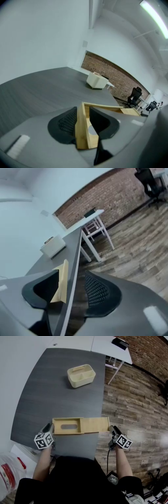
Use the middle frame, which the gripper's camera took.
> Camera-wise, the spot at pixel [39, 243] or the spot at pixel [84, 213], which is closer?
The spot at pixel [39, 243], it seems.
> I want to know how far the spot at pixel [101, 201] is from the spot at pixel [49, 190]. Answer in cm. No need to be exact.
Best guess: 143 centimetres.
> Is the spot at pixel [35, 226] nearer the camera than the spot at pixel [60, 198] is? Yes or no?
yes
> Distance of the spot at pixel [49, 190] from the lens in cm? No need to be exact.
The spot at pixel [49, 190] sits about 97 centimetres away.
